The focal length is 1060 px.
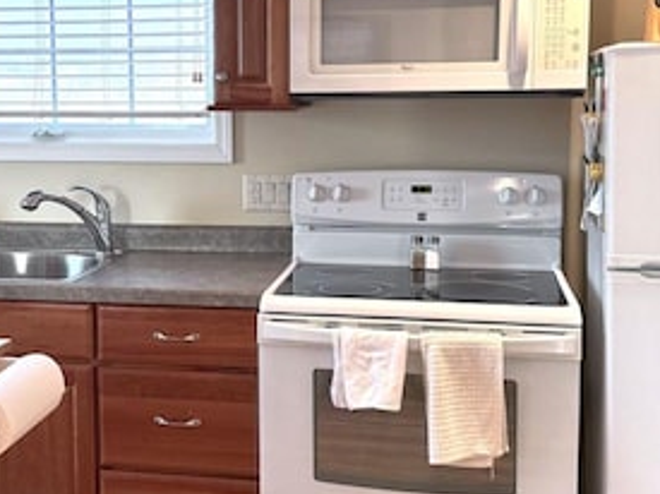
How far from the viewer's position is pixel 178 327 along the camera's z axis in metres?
2.74

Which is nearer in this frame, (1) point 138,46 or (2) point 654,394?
(2) point 654,394

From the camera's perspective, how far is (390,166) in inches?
126

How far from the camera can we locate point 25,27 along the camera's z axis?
10.9 ft

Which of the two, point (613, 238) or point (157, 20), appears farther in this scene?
point (157, 20)

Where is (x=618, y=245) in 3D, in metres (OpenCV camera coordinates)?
(0.63, -0.01, 2.47)

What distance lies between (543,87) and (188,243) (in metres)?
1.18

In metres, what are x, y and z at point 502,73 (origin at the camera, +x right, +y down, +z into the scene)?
(0.44, -0.45, 2.78)

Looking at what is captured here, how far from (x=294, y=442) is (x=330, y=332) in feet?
0.99

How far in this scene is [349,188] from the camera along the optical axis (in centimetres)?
310

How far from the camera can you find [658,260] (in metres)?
2.46

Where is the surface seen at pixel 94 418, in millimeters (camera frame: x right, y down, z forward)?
(-626, 457, 2802)

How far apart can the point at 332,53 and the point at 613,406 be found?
3.68 ft

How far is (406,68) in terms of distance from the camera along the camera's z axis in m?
2.81

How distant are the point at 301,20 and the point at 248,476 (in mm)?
1204

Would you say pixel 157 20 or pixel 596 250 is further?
pixel 157 20

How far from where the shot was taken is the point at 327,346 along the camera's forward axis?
2570mm

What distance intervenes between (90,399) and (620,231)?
1388 millimetres

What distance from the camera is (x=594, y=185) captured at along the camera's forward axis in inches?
106

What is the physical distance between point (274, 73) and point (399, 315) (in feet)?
2.54

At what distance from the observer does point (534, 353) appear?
252 cm
